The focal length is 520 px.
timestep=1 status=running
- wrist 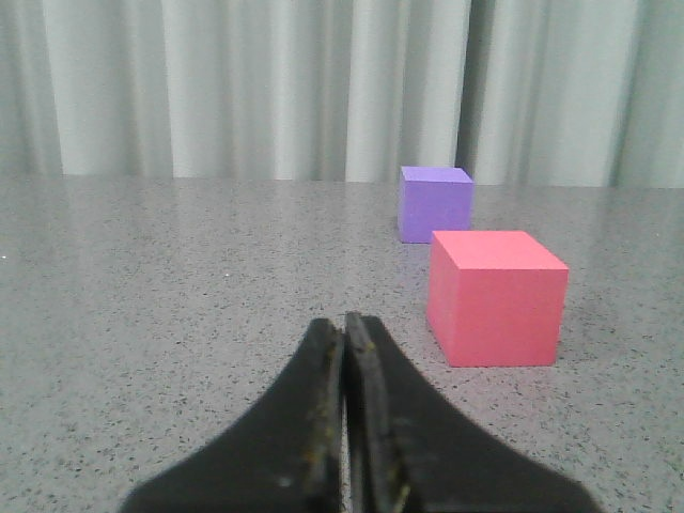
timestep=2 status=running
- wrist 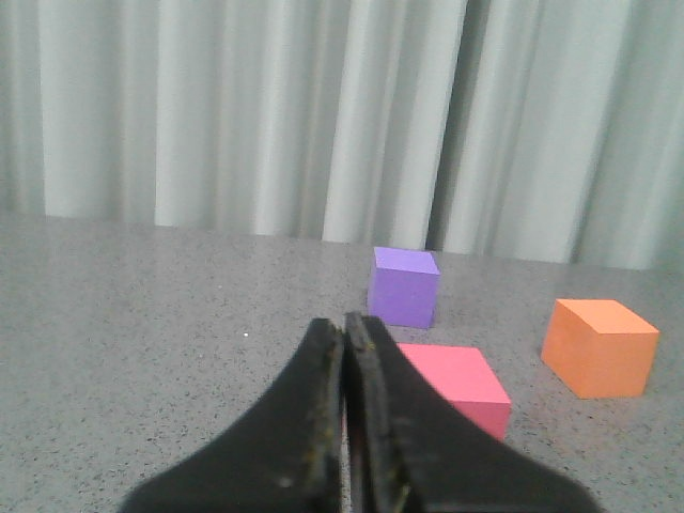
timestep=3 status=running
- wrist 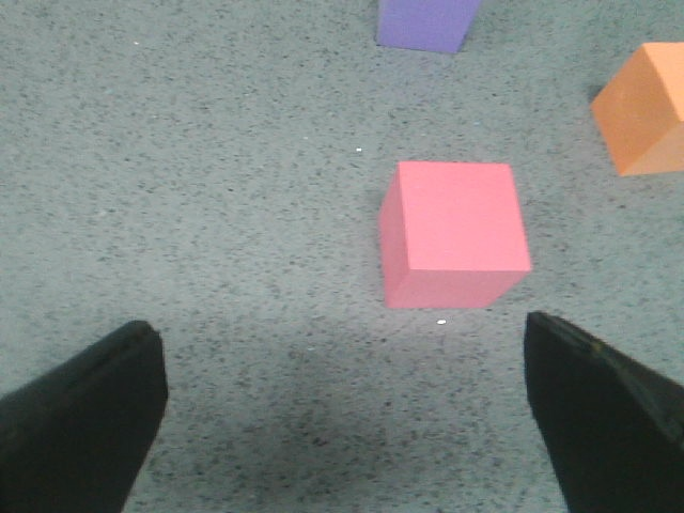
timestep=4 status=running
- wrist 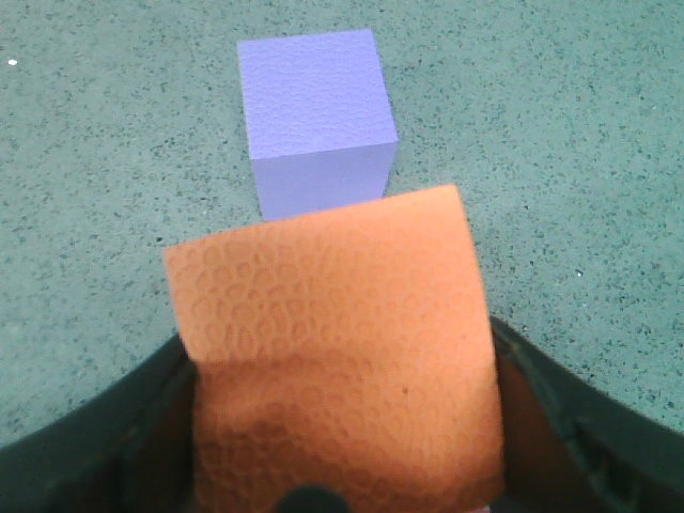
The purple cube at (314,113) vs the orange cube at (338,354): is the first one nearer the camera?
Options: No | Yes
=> No
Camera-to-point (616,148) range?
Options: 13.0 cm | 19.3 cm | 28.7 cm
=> 28.7 cm
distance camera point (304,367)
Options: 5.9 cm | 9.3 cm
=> 9.3 cm
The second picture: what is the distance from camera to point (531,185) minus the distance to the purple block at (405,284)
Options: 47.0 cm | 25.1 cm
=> 25.1 cm
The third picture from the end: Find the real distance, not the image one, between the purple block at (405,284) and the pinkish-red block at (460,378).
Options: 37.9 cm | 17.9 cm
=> 17.9 cm
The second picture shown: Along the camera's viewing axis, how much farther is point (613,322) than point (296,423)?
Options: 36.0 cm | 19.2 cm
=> 36.0 cm
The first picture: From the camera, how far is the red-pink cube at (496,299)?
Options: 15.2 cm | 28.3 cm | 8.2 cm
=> 28.3 cm
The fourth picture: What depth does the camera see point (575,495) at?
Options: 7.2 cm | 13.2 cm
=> 7.2 cm
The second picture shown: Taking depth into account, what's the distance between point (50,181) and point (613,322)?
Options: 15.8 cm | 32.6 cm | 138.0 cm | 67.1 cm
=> 67.1 cm
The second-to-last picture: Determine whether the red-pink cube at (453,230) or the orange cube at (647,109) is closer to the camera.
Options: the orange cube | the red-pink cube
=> the red-pink cube
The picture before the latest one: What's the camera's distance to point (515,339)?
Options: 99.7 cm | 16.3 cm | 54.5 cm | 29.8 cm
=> 29.8 cm
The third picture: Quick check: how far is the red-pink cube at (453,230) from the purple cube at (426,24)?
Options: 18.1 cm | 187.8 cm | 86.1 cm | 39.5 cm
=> 18.1 cm
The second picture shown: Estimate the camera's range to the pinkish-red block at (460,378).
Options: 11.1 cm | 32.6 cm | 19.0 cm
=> 32.6 cm
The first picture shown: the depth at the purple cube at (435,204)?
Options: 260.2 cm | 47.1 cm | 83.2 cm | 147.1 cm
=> 47.1 cm
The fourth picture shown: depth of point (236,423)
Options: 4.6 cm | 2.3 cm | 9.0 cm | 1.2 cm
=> 9.0 cm
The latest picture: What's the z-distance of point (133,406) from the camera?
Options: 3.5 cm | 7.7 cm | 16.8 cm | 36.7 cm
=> 7.7 cm
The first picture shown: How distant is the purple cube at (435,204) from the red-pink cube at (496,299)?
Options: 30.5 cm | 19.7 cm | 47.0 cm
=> 19.7 cm
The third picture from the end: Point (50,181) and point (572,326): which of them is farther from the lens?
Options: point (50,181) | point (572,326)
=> point (50,181)
